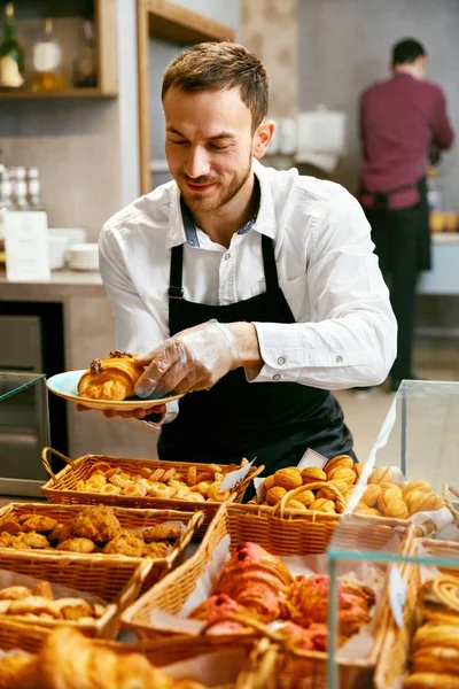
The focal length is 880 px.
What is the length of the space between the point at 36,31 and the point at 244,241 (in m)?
2.51

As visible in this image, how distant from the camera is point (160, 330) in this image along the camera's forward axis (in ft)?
6.91

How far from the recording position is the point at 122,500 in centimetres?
154

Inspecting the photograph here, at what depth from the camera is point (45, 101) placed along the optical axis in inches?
162

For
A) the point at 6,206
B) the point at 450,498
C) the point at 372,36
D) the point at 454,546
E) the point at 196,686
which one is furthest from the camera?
the point at 372,36

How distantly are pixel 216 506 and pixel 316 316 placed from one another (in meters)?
0.69

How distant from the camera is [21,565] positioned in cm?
130

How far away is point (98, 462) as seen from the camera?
176 centimetres

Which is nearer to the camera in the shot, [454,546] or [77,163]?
[454,546]

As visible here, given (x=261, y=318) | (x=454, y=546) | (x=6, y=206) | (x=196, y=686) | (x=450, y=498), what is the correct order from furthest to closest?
(x=6, y=206)
(x=261, y=318)
(x=450, y=498)
(x=454, y=546)
(x=196, y=686)

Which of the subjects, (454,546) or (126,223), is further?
(126,223)

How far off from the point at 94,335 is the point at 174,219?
1.42 metres

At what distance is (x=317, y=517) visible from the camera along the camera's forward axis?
141cm

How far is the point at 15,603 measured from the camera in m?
1.16

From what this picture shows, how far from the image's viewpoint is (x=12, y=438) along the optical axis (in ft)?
5.74

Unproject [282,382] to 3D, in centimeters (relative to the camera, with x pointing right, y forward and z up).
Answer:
(13, 208, -9)

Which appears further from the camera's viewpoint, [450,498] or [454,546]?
[450,498]

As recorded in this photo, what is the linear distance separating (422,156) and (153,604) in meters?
4.67

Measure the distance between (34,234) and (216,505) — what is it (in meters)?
2.25

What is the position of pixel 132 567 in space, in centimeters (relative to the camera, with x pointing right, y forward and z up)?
(-14, 126, -32)

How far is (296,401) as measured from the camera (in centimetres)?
209

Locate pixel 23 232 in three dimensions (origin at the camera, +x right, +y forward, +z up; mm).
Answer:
(-816, 3500, 443)

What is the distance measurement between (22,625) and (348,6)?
597 centimetres
